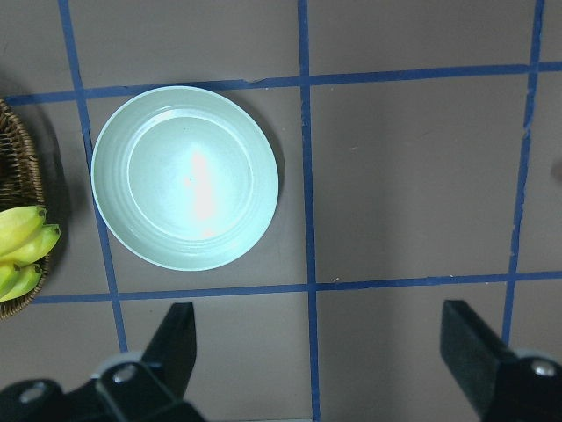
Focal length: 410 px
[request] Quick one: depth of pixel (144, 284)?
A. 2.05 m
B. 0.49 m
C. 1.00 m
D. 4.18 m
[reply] B
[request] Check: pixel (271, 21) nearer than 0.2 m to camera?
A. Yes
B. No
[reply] B
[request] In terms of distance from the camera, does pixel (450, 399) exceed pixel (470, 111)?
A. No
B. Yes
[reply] B
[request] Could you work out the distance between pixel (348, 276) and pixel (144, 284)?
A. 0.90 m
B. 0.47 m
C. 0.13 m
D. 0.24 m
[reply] D
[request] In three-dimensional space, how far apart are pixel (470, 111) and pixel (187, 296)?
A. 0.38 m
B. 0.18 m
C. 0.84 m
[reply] A
